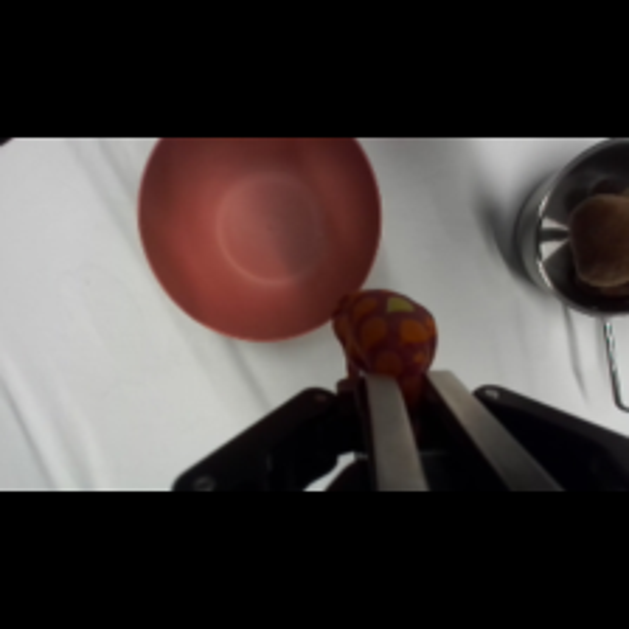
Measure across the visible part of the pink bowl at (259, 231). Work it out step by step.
Physical span ≈ 17.1 cm
Edge pixels: (141, 240), (377, 240)
Span in pixels = 377 - 141 = 236 px
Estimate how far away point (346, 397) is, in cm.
11.4
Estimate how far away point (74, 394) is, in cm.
33.2
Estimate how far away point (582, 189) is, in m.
0.288
